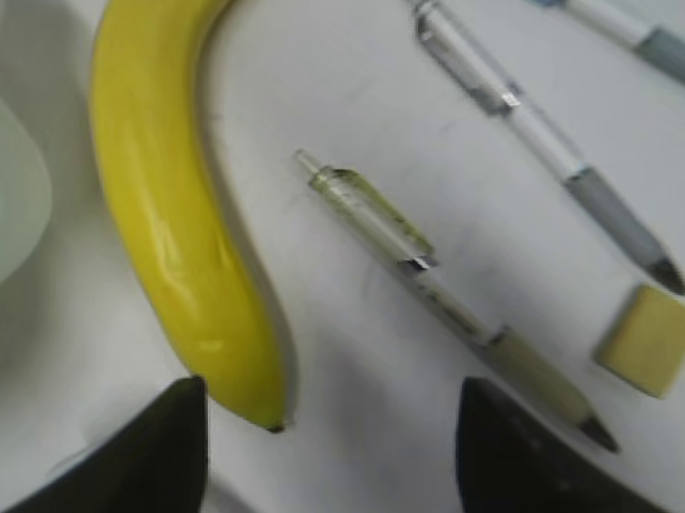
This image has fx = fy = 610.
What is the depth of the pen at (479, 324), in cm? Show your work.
True size ≈ 14.4 cm
Endpoints: (307, 152), (599, 444)
Size in the image = √((599 − 307)² + (444 − 152)²) = 413 px
Depth = focal length × true size / size in the image = 610 × 14.4 / 413 = 21.3 cm
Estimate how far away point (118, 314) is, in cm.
22.1
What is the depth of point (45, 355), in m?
0.220
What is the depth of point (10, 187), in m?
0.222
